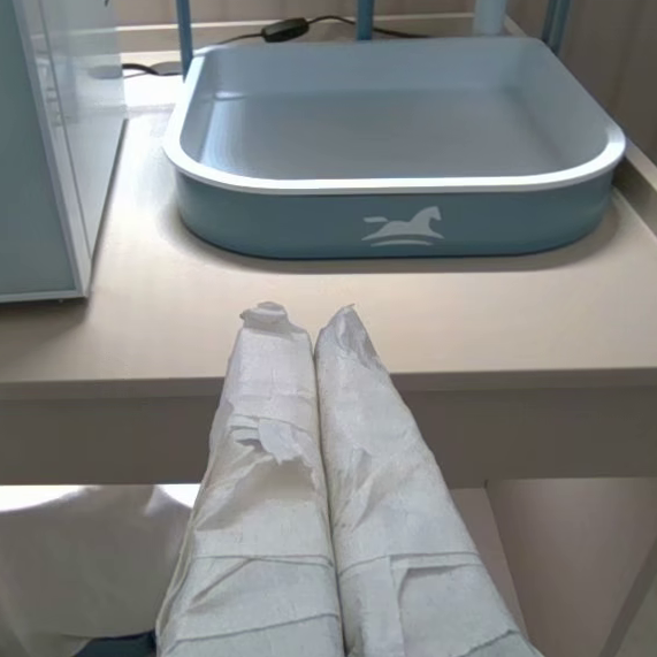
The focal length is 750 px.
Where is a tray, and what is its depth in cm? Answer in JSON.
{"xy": [394, 147], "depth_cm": 69.6}
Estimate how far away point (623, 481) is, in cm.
61.2
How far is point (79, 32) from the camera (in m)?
0.515
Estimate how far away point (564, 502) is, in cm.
74.6
